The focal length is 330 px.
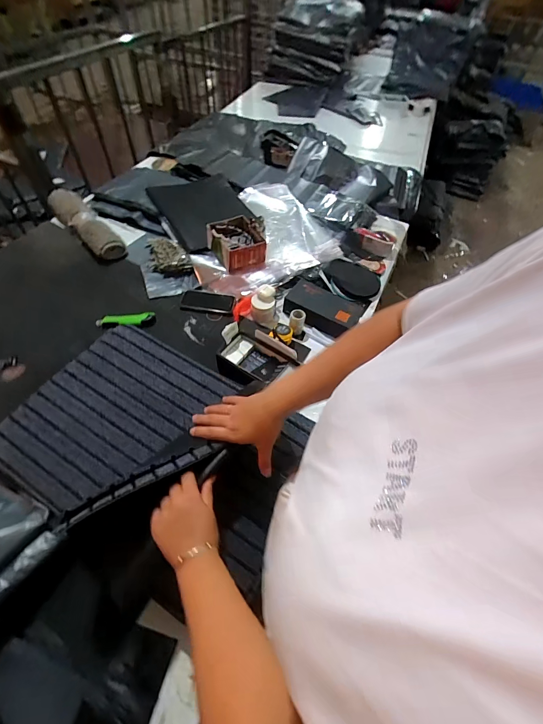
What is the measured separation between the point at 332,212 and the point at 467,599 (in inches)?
48.66

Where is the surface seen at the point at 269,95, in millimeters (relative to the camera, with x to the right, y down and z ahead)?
(-12, -1561, 1943)

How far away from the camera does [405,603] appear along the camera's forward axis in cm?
16.3

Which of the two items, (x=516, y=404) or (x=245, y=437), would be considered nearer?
(x=516, y=404)

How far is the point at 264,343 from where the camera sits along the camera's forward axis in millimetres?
850

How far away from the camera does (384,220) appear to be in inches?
51.14

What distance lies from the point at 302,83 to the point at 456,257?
4.996 ft

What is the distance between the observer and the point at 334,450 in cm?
27.6

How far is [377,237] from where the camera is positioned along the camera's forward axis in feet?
3.869

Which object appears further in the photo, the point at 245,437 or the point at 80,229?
the point at 80,229

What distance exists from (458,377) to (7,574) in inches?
27.84

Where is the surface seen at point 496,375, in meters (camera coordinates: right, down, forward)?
(0.146, 0.008, 0.215)

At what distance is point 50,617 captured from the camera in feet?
1.826

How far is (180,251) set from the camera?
1.041 m

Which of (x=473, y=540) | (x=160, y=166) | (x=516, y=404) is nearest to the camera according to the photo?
(x=473, y=540)

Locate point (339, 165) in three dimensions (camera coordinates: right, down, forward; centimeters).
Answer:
(28.3, -81.7, 138.2)

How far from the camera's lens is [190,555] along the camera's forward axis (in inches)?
17.70

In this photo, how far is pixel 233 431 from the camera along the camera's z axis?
1.780 feet

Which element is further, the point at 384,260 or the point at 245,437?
the point at 384,260

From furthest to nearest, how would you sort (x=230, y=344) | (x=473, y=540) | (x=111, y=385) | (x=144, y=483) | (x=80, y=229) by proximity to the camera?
1. (x=80, y=229)
2. (x=230, y=344)
3. (x=111, y=385)
4. (x=144, y=483)
5. (x=473, y=540)

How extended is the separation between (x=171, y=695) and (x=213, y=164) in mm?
1535

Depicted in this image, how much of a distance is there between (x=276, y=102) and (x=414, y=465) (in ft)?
7.459

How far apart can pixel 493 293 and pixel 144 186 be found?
1.271 metres
